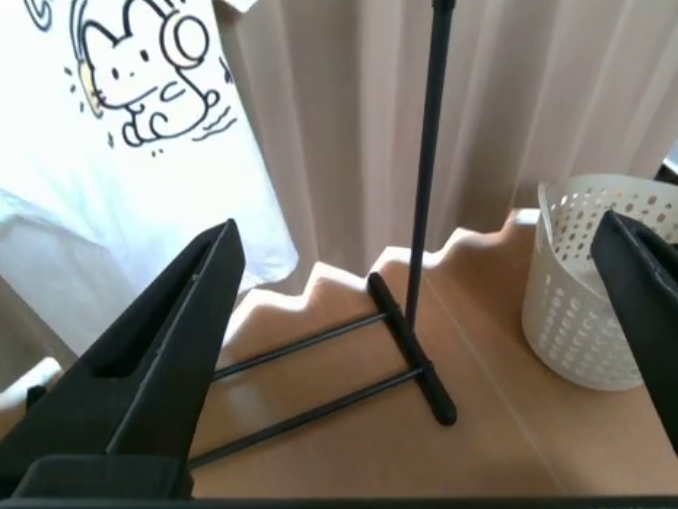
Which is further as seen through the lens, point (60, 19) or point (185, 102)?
point (185, 102)

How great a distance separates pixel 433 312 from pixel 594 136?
2.057 feet

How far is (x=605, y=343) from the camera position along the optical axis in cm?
83.8

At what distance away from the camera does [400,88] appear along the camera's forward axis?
0.920 metres

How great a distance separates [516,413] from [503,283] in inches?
14.00

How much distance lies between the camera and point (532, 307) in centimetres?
97.9

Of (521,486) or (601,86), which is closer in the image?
(521,486)

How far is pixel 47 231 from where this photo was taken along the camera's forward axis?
0.376 m

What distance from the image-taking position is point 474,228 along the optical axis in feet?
4.206

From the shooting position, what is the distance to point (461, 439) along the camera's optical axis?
3.112ft

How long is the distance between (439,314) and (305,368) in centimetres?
34.7

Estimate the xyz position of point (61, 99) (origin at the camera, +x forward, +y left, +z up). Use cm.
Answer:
(41.2, 22.7, 12.8)

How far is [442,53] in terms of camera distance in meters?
0.565

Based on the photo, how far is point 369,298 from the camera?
1.202 metres

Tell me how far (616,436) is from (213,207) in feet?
2.947

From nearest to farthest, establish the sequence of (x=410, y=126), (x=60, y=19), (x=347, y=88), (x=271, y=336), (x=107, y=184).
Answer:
1. (x=60, y=19)
2. (x=107, y=184)
3. (x=347, y=88)
4. (x=410, y=126)
5. (x=271, y=336)

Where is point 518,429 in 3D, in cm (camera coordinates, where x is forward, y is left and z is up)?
(95.4, -37.0, -36.2)

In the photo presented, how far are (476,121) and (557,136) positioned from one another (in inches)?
10.91

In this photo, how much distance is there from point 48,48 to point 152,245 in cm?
26.1

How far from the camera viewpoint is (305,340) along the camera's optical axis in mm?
1117

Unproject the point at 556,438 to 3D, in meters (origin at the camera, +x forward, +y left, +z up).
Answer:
(0.937, -0.444, -0.377)

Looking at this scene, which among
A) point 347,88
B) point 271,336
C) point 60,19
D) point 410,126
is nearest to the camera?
point 60,19

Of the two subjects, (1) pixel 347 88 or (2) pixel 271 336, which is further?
(2) pixel 271 336
